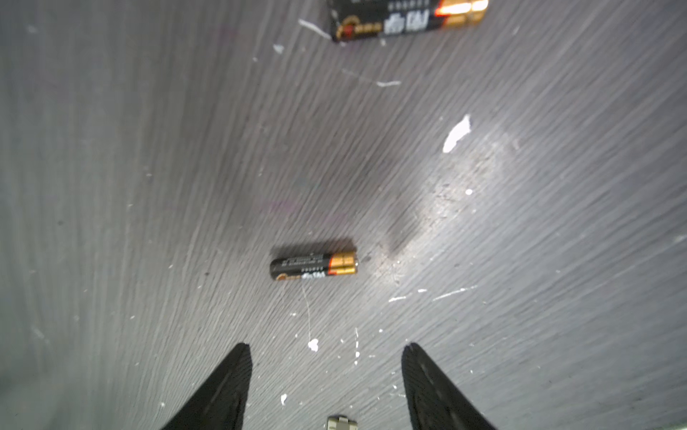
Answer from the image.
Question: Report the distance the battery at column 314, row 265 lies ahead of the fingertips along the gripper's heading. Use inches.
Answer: 1.2

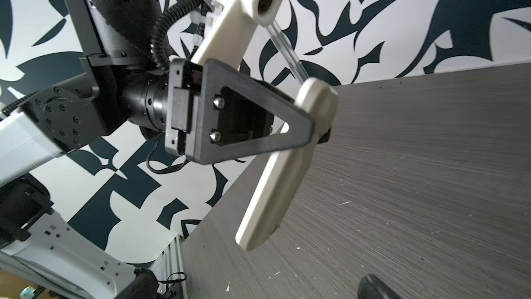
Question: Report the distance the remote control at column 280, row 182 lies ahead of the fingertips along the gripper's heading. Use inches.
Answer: 2.8

